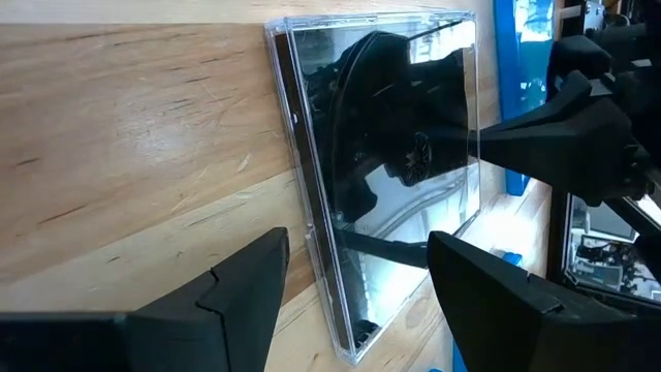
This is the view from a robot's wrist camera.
1. Please say if the case at <392, 166> is on the left or right of the tool. Tell me briefly.
Should be right.
2. Vertical misalignment, gripper frame, to the case at <392, 166>: how much and which way? Answer in a sentence.
Offset is 1.3 centimeters up.
